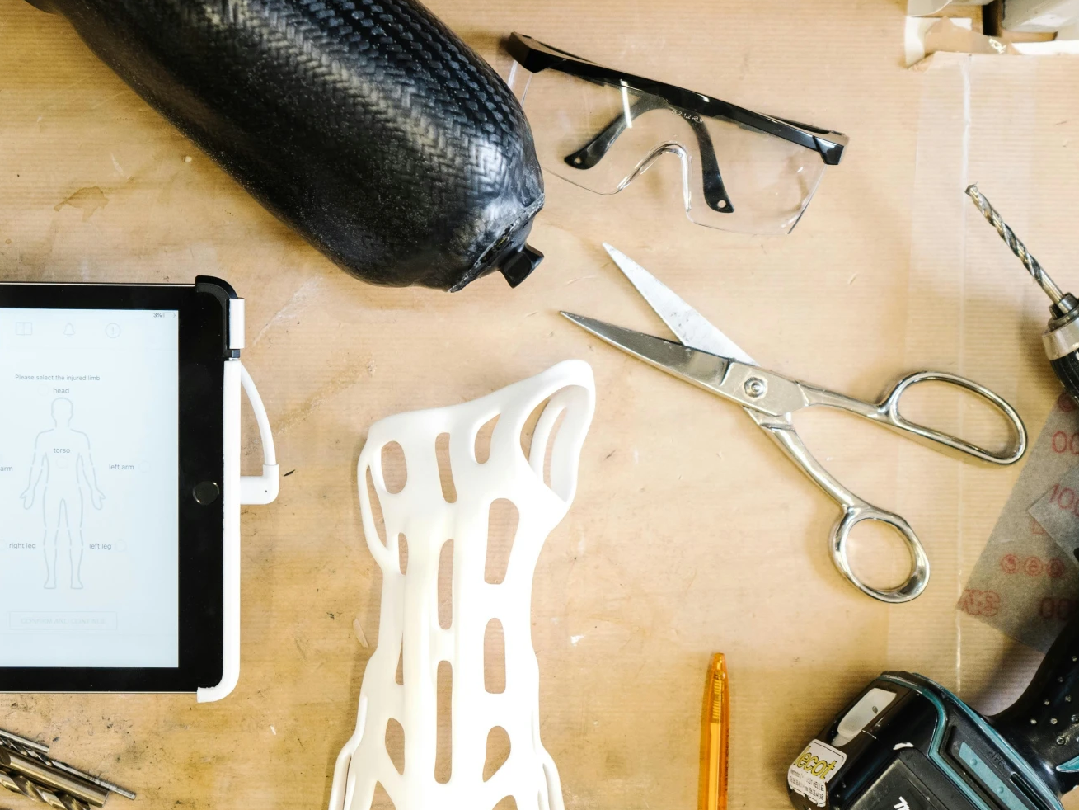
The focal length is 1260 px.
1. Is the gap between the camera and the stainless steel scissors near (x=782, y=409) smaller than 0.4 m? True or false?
false
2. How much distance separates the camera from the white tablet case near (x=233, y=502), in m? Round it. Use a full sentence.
The camera is separated from the white tablet case near (x=233, y=502) by 0.52 m.
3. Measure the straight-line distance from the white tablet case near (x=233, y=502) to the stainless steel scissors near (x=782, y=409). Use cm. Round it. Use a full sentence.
A straight line from the white tablet case near (x=233, y=502) to the stainless steel scissors near (x=782, y=409) would be 24 cm long.
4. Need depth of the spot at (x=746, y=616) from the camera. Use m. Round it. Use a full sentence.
The spot at (x=746, y=616) sits 0.57 m from the camera.
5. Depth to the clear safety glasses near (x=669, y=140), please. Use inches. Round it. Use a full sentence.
Seen from the camera, the clear safety glasses near (x=669, y=140) lies at a depth of 22 in.
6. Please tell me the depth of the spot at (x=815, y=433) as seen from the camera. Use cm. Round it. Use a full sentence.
The range from the camera to the spot at (x=815, y=433) is 56 cm.
